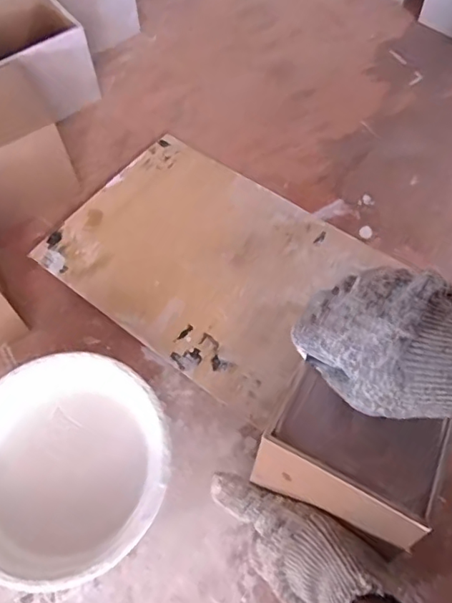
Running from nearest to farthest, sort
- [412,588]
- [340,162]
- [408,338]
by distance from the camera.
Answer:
[408,338]
[412,588]
[340,162]

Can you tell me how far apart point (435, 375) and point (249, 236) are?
0.317 meters

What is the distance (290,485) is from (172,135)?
17.35 inches

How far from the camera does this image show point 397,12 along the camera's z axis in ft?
2.448

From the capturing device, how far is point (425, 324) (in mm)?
305

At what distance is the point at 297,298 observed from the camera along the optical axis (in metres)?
0.538

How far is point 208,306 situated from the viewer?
0.535 metres

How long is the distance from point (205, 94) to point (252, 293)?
0.981 feet

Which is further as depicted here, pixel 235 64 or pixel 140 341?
pixel 235 64

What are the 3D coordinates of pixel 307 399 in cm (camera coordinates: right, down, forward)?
(5.6, 6.7, 37.4)

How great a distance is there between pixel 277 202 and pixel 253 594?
1.258 feet

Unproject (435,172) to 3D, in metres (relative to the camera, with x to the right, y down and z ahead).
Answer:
(0.244, -0.150, 0.615)

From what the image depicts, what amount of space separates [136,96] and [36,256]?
0.265 m

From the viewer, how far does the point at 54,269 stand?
0.548m

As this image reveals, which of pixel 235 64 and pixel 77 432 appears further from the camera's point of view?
pixel 235 64

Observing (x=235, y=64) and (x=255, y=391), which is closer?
(x=255, y=391)

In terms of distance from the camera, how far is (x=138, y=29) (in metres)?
0.732

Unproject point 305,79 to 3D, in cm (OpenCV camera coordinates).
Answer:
(10.6, -29.9, 69.6)

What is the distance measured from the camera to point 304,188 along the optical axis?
61.3cm

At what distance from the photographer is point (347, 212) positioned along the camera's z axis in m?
0.597

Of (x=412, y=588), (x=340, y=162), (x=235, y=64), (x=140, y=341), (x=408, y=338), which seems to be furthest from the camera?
(x=235, y=64)

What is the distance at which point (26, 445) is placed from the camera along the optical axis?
0.439 m

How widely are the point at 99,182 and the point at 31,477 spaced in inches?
13.36
